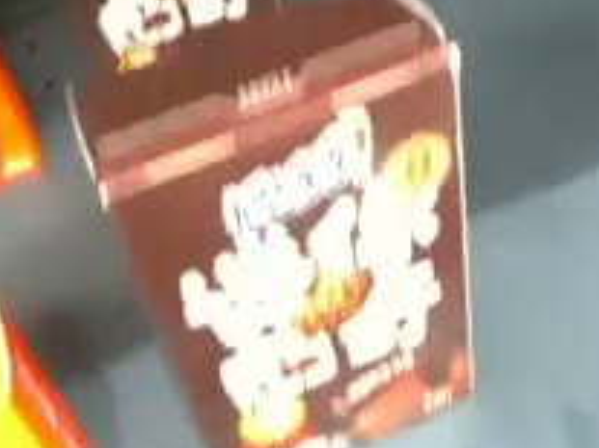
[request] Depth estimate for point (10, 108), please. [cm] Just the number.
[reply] 42.1
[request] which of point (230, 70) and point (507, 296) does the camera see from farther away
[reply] point (507, 296)
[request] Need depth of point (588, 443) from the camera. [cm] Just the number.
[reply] 31.9
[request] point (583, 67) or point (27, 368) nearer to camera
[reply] point (27, 368)
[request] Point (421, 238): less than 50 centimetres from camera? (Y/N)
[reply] Y
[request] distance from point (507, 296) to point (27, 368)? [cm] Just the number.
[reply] 18.2
